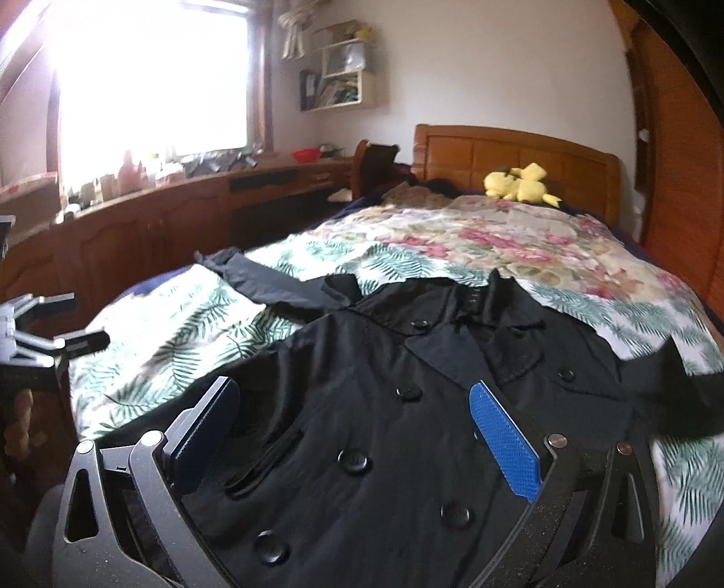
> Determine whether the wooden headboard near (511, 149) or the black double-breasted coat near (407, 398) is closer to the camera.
The black double-breasted coat
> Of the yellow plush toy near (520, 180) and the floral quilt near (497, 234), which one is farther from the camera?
The yellow plush toy
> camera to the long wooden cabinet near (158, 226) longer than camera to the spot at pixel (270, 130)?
No
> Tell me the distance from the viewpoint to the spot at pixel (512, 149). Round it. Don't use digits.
One hundred thirty-six centimetres
